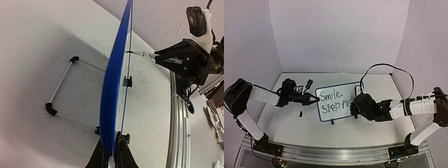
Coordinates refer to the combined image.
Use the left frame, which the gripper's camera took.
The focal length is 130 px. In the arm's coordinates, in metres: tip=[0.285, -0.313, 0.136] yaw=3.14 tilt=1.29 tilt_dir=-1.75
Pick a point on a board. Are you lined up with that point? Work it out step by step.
Board: at (117, 80)
Spot straight below the gripper: (69, 156)
Offset right in the image ≈ -0.032 m, after correcting for the viewing angle (in raw pixels, the point is right of the landing spot)
Offset up in the image ≈ 0.005 m
Image right, in the arm's axes = (cos(yaw), sin(yaw)) = (cos(3.14), sin(3.14)) = (-1.000, 0.002)
Image up, in the arm's axes = (-sin(yaw), cos(yaw)) = (-0.002, -1.000)
Move = offset right × image right + offset up × image up = -0.032 × (-1.000, 0.002) + 0.005 × (-0.002, -1.000) = (0.032, -0.005) m
New position = tip + move = (0.285, -0.313) + (0.032, -0.005) = (0.317, -0.318) m
Length of the move = √(0.032² + (-0.005)²) = 0.032 m
Lined up (within 0.02 m)? 0.032 ≥ 0.02, so no
